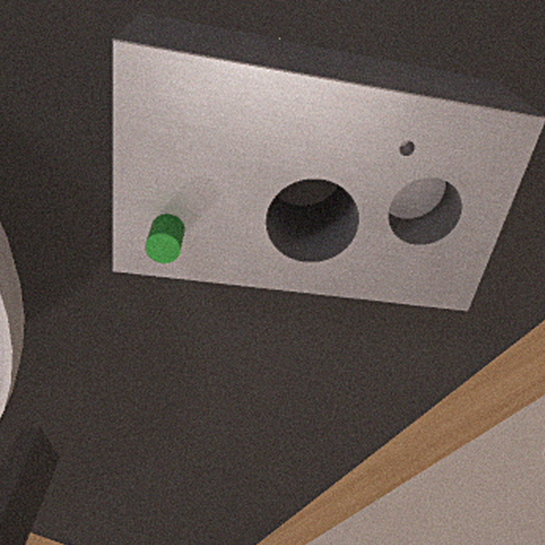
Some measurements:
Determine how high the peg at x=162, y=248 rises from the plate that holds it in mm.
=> Approx. 14 mm
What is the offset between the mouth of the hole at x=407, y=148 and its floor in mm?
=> Approx. 9 mm
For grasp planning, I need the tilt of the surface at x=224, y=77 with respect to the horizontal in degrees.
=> Approx. 0 degrees
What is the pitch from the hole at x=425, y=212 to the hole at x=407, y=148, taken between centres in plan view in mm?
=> Approx. 26 mm
